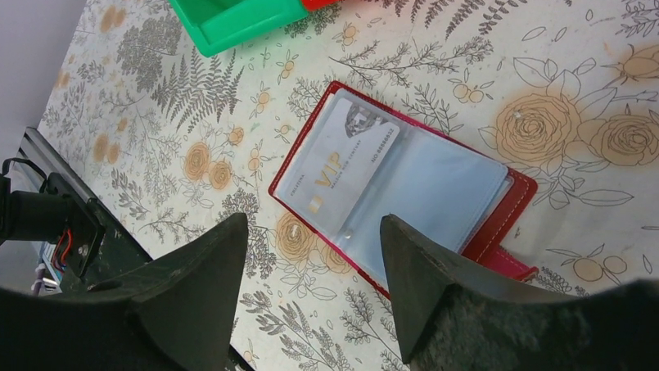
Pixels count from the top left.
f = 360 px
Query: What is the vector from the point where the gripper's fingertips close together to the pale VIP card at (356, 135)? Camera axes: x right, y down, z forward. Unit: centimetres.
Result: (2.9, -4.8, 9.5)
